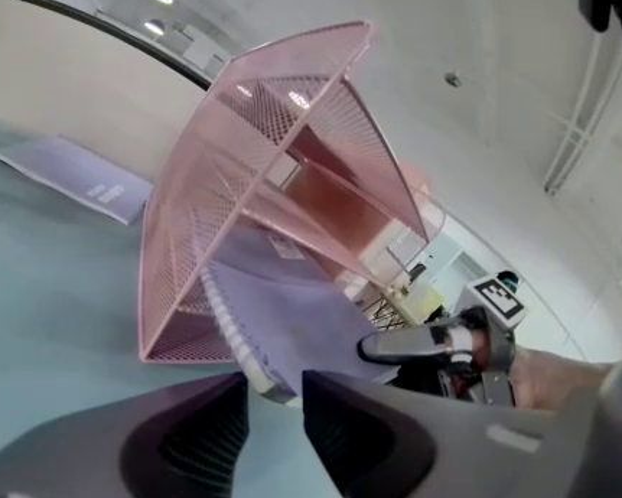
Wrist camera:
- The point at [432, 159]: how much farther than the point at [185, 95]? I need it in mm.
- 3159 millimetres
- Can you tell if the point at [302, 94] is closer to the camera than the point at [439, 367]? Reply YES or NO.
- YES
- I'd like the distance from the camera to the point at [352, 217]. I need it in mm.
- 350 millimetres
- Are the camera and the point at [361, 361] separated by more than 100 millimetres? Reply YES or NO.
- YES
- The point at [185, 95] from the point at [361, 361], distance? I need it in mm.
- 554 millimetres
